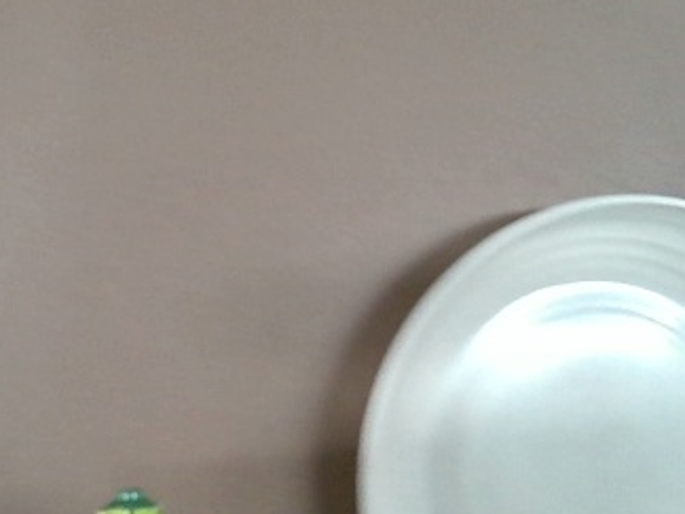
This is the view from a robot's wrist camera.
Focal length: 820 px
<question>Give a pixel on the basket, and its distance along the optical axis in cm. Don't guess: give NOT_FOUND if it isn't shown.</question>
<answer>NOT_FOUND</answer>
